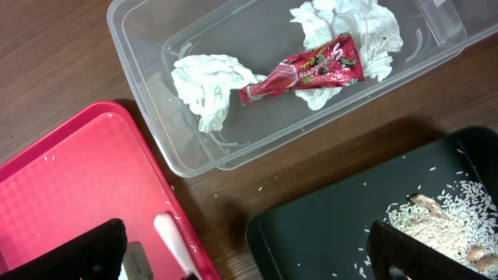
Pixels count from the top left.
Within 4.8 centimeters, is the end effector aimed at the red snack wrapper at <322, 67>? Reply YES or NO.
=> NO
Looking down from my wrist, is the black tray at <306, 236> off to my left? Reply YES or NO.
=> NO
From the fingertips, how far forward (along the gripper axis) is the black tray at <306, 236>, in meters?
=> Around 0.152 meters forward.
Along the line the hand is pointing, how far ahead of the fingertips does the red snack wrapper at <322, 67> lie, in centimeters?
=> 20.8 centimeters ahead.
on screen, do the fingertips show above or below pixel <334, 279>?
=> The fingertips appear above pixel <334, 279> in the photo.
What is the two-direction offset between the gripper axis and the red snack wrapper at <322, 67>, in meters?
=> Move the gripper 0.080 meters right and 0.029 meters up.
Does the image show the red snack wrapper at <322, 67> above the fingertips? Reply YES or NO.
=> YES.
